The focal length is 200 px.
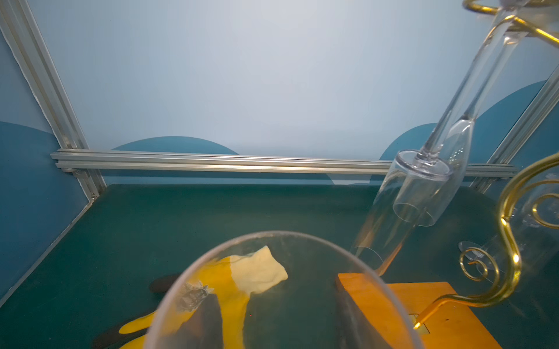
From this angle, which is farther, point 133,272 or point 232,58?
point 232,58

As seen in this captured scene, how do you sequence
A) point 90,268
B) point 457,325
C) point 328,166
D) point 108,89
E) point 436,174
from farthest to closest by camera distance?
point 328,166
point 108,89
point 90,268
point 457,325
point 436,174

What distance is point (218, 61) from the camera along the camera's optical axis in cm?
38.5

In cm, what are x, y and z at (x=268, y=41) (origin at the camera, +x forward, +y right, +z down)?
(38.0, -1.3, -27.0)

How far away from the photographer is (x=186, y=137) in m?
0.456

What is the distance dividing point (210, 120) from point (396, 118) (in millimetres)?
470

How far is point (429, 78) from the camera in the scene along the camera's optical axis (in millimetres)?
463

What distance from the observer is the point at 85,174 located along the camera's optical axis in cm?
43.3

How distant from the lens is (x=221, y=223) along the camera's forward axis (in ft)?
1.332

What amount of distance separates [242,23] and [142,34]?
175mm

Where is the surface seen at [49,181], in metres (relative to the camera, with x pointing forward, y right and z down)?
(0.381, -0.439, -0.017)

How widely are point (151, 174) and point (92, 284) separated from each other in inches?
9.76

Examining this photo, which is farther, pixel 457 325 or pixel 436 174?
pixel 457 325

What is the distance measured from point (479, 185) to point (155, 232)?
0.952m

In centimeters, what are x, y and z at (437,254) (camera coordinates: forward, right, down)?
(40.8, 33.7, 12.4)

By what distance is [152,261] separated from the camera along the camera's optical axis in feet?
1.068

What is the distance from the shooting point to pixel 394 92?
47.1 centimetres

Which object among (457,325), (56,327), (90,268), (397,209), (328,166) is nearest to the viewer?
(397,209)

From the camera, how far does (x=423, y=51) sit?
429 mm

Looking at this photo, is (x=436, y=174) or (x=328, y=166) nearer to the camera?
(x=436, y=174)

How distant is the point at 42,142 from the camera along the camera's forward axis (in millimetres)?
366

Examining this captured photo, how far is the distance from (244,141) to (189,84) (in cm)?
15.6

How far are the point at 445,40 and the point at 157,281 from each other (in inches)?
27.65
